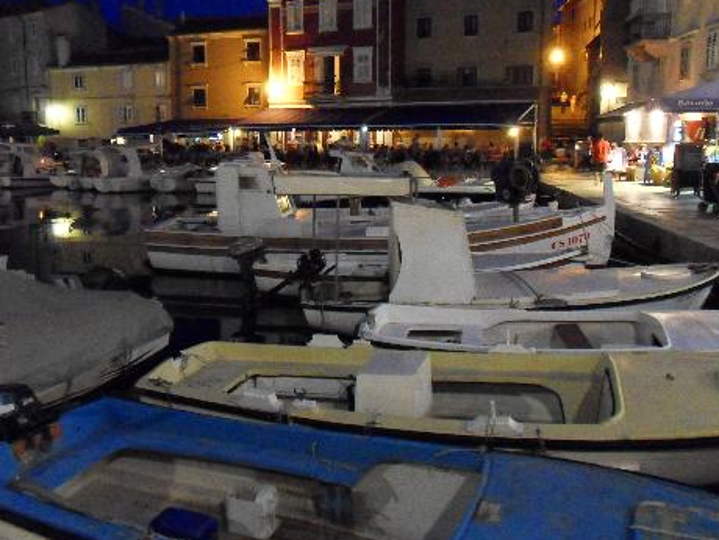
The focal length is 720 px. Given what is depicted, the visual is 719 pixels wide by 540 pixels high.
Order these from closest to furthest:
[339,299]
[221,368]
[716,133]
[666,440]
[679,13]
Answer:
[666,440] → [221,368] → [339,299] → [716,133] → [679,13]

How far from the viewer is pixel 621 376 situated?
21.0ft

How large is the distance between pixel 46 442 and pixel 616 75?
42006 millimetres

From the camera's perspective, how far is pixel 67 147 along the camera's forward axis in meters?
53.8

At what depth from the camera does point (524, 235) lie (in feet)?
47.4

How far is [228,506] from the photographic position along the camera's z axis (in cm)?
468

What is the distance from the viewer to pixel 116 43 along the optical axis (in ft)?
199

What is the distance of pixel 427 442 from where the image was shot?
558 cm

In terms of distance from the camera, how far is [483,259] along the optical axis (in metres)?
13.5

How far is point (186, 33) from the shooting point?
47402 mm

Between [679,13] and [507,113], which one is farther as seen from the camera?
[507,113]

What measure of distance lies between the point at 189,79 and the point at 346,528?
1845 inches

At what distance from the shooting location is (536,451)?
5.50 m

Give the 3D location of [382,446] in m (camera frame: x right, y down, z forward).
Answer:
(0.16, 1.25, 5.17)

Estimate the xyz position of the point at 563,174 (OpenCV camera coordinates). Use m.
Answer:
(10.01, -4.70, 35.14)

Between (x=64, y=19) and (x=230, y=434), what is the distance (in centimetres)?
5658

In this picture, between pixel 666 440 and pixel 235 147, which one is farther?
pixel 235 147

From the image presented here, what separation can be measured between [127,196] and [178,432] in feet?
106

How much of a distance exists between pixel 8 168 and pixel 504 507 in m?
40.5

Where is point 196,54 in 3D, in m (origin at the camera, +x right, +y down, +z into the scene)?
(-11.02, -14.56, 47.60)

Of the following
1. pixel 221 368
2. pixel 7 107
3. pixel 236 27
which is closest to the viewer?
pixel 221 368

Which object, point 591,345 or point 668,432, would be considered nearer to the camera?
point 668,432

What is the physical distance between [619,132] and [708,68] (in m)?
13.1
